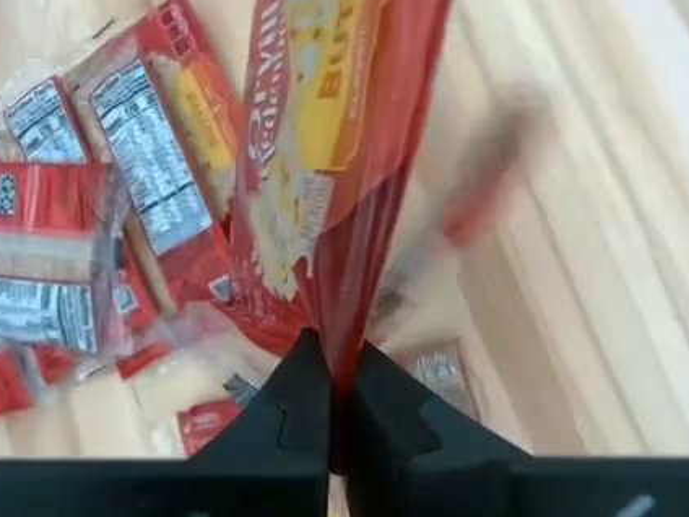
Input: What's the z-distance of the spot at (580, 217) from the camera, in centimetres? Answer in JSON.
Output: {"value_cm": 28.5}
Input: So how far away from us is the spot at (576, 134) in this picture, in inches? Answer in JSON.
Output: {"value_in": 11.3}
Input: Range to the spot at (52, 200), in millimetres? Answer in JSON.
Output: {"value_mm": 273}
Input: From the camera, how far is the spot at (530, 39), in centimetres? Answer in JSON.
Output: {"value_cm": 29.2}
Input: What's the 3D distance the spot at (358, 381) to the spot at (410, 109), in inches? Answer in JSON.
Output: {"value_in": 1.6}
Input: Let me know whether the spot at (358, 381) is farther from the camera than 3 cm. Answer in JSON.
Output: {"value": true}
